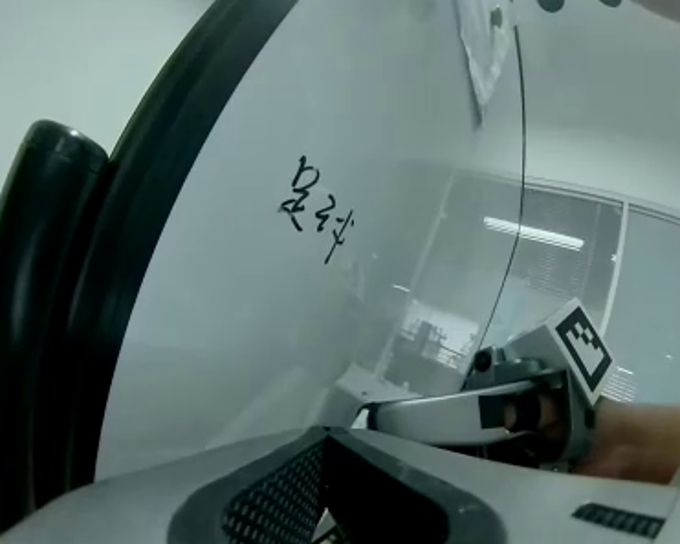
Operator: From this vantage point, how far off is the point at (149, 361)? In millimeters, please. A rough figure will do.
Robot: 74 mm
Operator: is the point at (167, 323) nearer to camera compared to the point at (316, 121)
Robot: yes
Operator: Give the depth of the point at (477, 154) relative to the camera. In millimeters, please. A rough figure will do.
Robot: 295 mm
Operator: Camera distance of the point at (176, 376)? In millimeters, please. A rough figure will do.
Robot: 83 mm
Operator: Next: the point at (444, 198) or the point at (559, 189), which is closer to the camera?
Robot: the point at (444, 198)
Operator: Estimate how far the point at (176, 376) lies from the point at (477, 154) in the physical scene. In millimeters, please. A rough figure will do.
Robot: 349 mm
